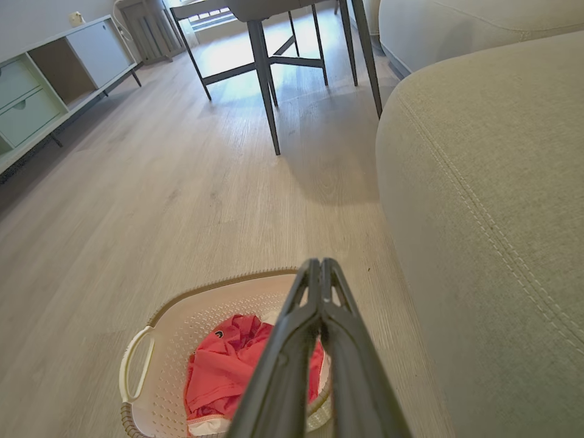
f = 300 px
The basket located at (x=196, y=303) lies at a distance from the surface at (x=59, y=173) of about 1.56 m.
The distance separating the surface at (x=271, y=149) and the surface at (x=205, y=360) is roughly 0.84 m.
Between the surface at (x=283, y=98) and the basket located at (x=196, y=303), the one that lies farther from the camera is the surface at (x=283, y=98).
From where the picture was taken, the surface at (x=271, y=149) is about 1.17 m away.
